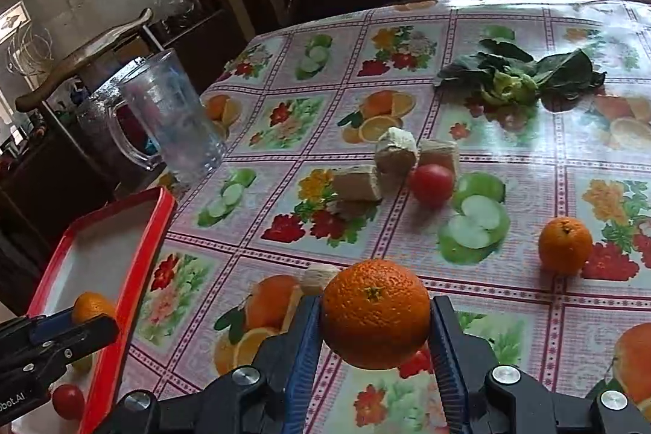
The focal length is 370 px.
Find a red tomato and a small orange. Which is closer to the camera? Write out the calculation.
Red tomato: pixel (431, 182), depth ≈ 26.3 cm
Small orange: pixel (374, 305), depth ≈ 10.6 cm
Compare the depths: 10.6 < 26.3
Closer to the camera: small orange
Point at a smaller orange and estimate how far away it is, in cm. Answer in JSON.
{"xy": [89, 305], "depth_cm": 17.3}
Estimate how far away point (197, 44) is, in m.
1.34
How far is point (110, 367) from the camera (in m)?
0.22
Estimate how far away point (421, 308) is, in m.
0.11
